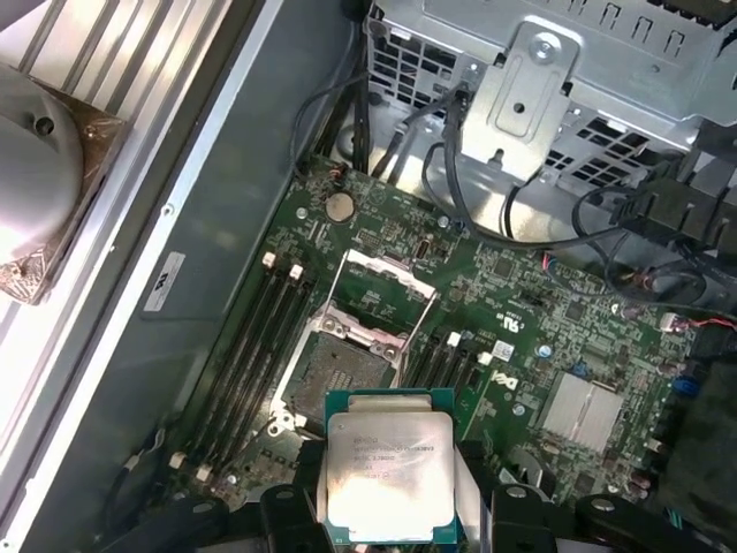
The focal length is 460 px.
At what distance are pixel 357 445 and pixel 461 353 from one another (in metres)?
0.164

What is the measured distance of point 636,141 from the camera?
0.259 meters

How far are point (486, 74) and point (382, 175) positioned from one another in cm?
11.4

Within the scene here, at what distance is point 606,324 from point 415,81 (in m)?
0.213

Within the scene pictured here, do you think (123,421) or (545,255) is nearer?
(123,421)

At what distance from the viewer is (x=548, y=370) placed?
1.039 feet

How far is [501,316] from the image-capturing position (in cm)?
32.0

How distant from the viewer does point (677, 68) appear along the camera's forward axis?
0.246 meters

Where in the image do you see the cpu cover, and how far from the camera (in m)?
(390, 265), 0.317 m

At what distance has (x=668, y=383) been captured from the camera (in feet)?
1.033

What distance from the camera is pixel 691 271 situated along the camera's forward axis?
30.1 centimetres

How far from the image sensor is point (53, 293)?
0.350m

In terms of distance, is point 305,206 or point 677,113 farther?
point 305,206

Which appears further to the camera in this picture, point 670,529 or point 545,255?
point 545,255

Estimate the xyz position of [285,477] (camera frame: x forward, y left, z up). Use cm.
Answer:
(30.9, 5.5, -13.3)

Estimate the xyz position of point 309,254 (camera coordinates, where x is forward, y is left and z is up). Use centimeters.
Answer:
(32.5, 4.0, 2.0)

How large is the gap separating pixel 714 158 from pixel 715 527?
7.76 inches

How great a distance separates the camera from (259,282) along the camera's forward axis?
0.320 metres
